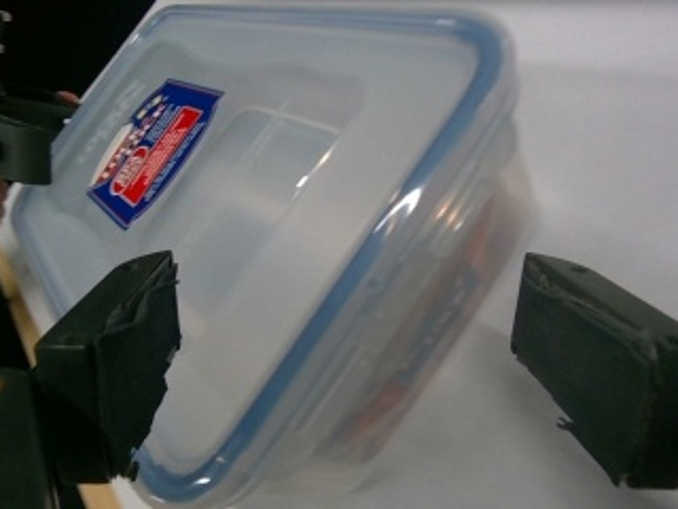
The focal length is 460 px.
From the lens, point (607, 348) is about 0.075m away.
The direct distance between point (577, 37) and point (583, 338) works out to 0.132m.
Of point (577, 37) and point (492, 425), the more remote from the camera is point (577, 37).
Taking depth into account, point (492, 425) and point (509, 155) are 0.086m apart.
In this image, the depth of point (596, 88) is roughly 0.155m.
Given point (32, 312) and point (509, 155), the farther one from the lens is point (32, 312).
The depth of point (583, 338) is 0.080m.
